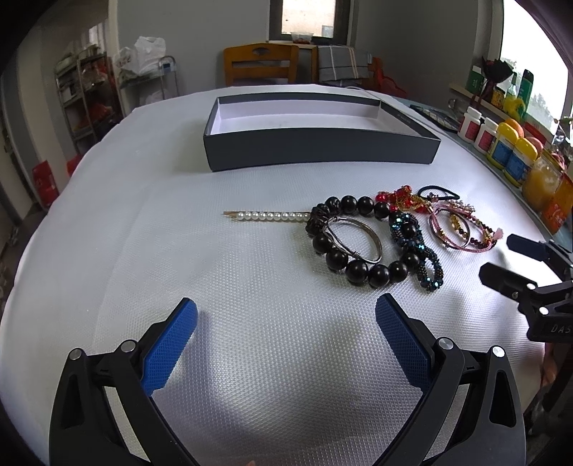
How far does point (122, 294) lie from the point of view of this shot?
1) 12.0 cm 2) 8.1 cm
1) 12.0 cm
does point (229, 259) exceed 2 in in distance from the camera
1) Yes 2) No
1) Yes
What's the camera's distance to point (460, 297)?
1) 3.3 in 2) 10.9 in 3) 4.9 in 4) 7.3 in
3) 4.9 in
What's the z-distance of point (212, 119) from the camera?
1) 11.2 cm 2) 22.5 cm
2) 22.5 cm
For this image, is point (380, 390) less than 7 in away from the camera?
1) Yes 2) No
1) Yes
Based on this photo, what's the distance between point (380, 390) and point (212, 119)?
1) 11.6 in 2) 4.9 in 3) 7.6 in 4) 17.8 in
1) 11.6 in
